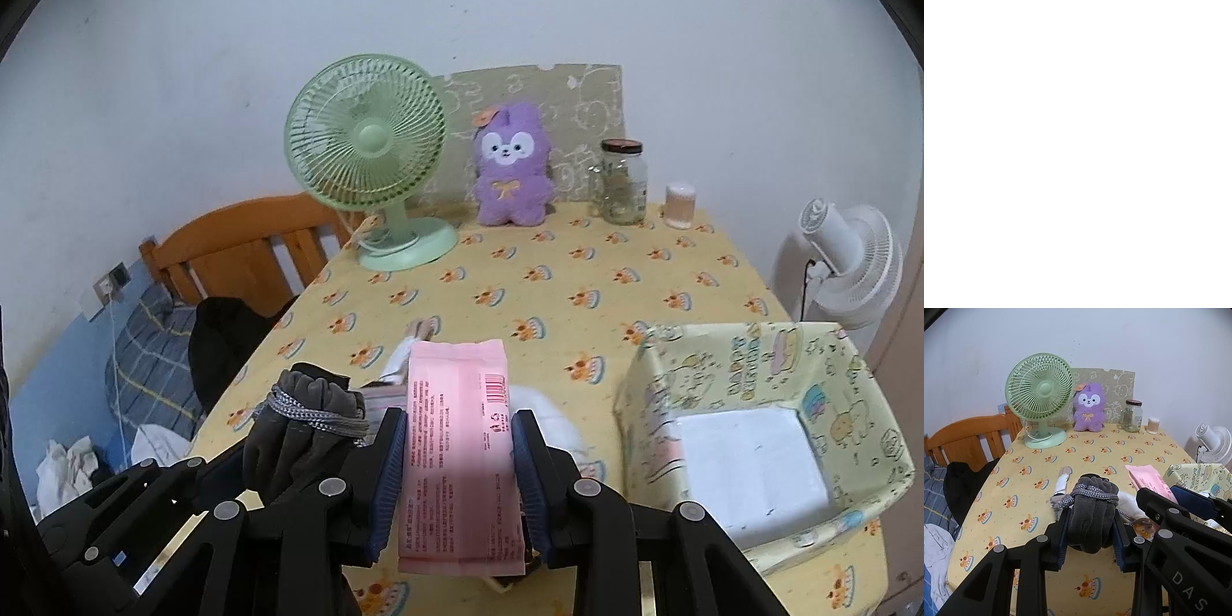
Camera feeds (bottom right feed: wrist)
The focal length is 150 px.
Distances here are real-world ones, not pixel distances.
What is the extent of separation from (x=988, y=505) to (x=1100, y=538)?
318 mm

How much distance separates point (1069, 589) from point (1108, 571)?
0.066 meters

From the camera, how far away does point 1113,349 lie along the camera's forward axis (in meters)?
0.509

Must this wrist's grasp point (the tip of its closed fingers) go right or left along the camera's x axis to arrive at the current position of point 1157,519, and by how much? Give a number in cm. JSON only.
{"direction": "right", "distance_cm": 4.3}

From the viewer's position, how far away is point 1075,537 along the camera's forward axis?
0.289ft

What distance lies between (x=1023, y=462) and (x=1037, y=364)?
299 millimetres

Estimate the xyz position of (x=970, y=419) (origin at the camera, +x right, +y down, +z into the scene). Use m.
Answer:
(-0.599, -0.246, 0.629)

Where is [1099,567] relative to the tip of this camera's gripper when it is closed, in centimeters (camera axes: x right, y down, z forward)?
(2.1, 11.6, 5.5)

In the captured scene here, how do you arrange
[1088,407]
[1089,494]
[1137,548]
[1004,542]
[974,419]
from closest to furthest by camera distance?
1. [1137,548]
2. [1089,494]
3. [1004,542]
4. [1088,407]
5. [974,419]

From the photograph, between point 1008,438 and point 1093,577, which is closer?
point 1093,577

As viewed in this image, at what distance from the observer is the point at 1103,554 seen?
0.659 feet

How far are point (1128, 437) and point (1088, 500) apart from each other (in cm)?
52.9

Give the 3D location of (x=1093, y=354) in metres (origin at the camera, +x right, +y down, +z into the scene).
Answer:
(0.057, -0.489, 0.530)

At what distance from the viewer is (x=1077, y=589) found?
15.1 cm

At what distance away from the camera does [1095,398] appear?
1.888ft

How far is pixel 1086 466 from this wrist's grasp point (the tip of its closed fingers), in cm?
28.3

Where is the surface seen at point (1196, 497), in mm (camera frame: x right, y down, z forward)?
(102, 29, 93)

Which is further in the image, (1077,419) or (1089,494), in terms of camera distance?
(1077,419)

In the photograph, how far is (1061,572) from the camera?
176 mm

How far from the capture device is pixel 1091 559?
19.4 centimetres

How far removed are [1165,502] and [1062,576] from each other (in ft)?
0.622

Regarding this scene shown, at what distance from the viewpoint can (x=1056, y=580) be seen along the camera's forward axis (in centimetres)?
16.4

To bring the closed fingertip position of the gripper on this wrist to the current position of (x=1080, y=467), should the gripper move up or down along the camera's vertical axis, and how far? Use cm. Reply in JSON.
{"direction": "up", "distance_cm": 3.0}

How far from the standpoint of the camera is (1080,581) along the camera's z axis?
16.2 cm

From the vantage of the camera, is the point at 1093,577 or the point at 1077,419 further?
the point at 1077,419

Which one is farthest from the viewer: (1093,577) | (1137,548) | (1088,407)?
(1088,407)

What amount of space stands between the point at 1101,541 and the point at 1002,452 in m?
0.814
